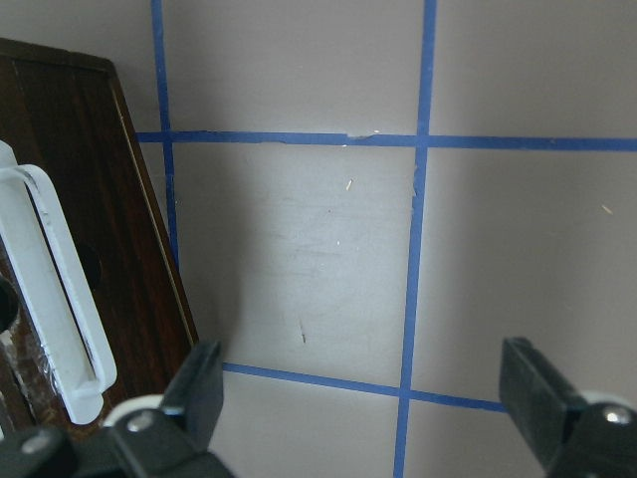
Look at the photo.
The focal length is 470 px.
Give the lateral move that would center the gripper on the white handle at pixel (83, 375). Left 18.5 cm
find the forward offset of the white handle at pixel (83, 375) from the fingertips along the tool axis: Around 14.6 cm
